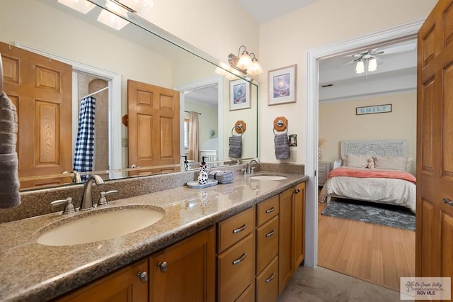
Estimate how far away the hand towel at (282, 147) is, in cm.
212.9
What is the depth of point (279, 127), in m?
2.166
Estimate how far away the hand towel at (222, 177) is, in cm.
162.8
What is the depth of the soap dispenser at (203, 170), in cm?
147.9
